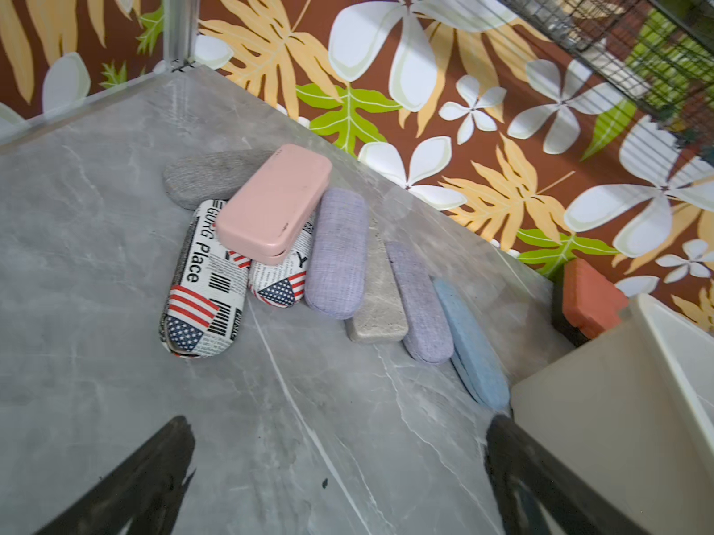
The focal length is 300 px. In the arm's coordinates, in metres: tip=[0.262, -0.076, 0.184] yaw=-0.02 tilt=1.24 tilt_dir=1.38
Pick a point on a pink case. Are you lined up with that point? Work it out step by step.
Pink case: pixel (261, 220)
Spot straight below the gripper: (229, 497)
Gap right in the picture ≈ -0.029 m, after correcting for the viewing angle (in raw pixels, the point is right of the landing spot)
Gap up in the picture ≈ 0.192 m
Picture right, in the arm's axes = (cos(yaw), sin(yaw)) = (cos(-0.02), sin(-0.02)) = (1.000, -0.020)
Picture up, in the arm's axes = (-sin(yaw), cos(yaw)) = (0.020, 1.000)
Move = gap right × picture right + gap up × picture up = -0.029 × (1.000, -0.020) + 0.192 × (0.020, 1.000) = (-0.025, 0.193) m
Target = tip + move = (0.262, -0.076) + (-0.025, 0.193) = (0.237, 0.117) m
Distance to move = √((-0.025)² + 0.193²) = 0.195 m
Lined up (within 0.02 m)? 0.195 ≥ 0.02, so no
